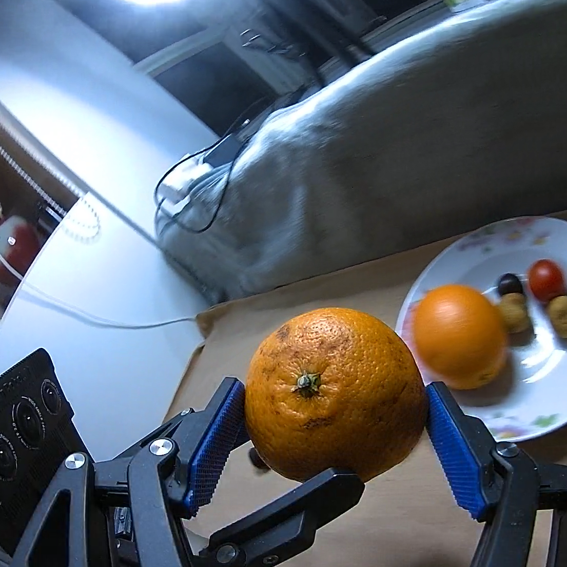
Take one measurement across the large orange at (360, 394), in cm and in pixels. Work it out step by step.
True size ≈ 6.3 cm
Opposite edges: (245, 394), (425, 394)
Size in pixels = 425 − 245 = 180 px
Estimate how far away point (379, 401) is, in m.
0.093
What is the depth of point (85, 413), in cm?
41.1
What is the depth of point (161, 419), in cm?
51.9
